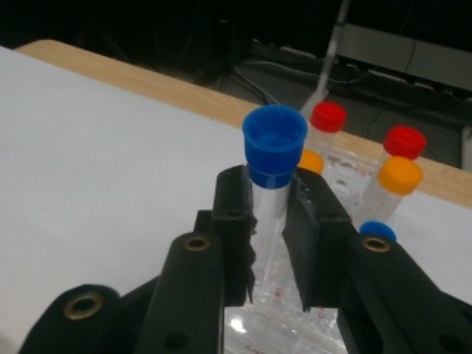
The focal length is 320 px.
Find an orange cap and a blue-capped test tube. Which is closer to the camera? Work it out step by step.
Orange cap: at (400, 176), depth ≈ 17.1 cm
Blue-capped test tube: at (273, 126), depth ≈ 7.1 cm
Depths: 7.1 < 17.1
Closer: blue-capped test tube
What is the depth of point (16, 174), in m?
0.311
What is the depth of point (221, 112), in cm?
45.8
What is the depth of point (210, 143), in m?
0.371
